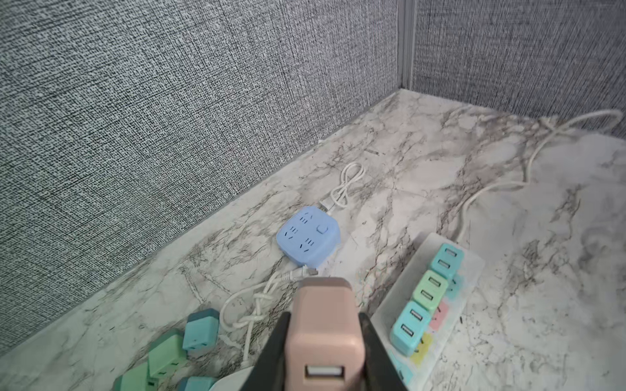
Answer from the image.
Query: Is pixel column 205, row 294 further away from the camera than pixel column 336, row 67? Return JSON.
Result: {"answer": false}
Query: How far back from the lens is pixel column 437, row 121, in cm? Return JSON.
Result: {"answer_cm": 54.1}
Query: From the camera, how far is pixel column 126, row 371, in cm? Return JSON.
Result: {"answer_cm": 31.8}
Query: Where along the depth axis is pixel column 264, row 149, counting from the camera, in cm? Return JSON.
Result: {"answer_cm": 56.0}
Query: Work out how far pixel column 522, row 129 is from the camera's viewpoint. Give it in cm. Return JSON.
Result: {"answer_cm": 46.5}
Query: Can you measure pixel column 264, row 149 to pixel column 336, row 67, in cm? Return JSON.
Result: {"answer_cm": 28.2}
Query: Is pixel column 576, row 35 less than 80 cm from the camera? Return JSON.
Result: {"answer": true}
